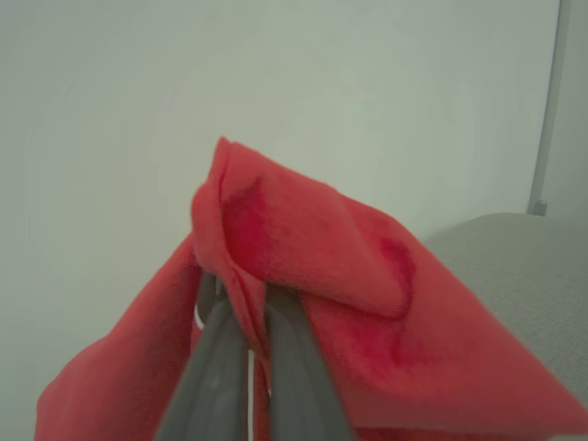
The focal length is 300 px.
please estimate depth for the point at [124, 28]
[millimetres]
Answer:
316 mm from the camera.
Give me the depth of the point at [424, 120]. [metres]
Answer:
Approximately 0.590 m.
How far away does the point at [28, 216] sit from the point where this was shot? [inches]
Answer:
12.1 in, roughly.
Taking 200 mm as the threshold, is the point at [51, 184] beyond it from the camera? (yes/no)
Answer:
Yes.
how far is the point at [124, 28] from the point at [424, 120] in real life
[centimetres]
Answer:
Best guess: 50.7 cm.
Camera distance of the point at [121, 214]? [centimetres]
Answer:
36.1 cm or so.
